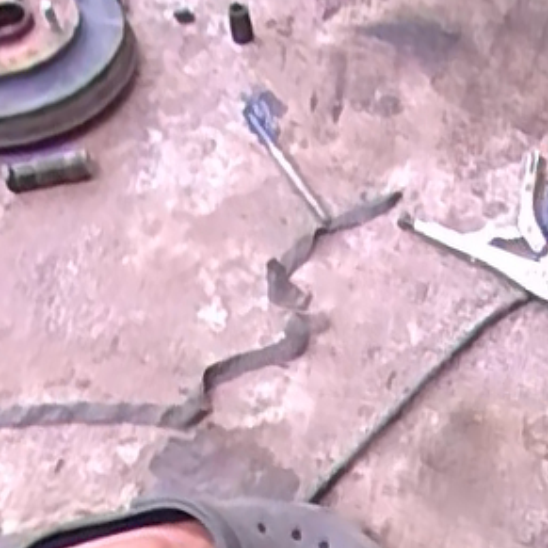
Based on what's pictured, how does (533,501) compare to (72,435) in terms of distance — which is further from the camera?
(72,435)

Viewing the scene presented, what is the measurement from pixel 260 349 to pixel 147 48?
16.32 inches

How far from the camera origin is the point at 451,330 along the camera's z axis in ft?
2.900

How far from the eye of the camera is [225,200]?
99.3 centimetres

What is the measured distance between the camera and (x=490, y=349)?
864 mm

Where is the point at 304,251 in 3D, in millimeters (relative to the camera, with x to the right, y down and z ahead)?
(27, -20, 944)

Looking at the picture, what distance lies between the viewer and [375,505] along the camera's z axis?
2.586 ft

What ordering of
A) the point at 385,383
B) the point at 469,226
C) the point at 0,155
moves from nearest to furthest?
the point at 385,383
the point at 469,226
the point at 0,155

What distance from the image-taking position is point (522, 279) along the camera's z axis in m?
0.893

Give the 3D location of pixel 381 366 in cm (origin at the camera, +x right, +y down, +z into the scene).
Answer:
(8.6, 7.4, 85.4)

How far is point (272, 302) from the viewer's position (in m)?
0.909

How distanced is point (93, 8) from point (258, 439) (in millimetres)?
496

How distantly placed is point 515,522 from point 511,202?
31.8 cm

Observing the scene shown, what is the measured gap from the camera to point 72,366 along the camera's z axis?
0.897 m

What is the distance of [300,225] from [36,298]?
23.8cm

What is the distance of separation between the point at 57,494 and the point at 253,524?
17.4 cm

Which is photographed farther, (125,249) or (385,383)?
(125,249)

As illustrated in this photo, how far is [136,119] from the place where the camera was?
107.7 centimetres

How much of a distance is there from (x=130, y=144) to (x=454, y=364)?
0.404 metres

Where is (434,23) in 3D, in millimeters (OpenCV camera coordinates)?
(166, -260, 1117)

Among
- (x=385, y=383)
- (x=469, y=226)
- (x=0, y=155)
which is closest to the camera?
(x=385, y=383)

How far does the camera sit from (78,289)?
949 mm

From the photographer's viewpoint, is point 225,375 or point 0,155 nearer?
point 225,375
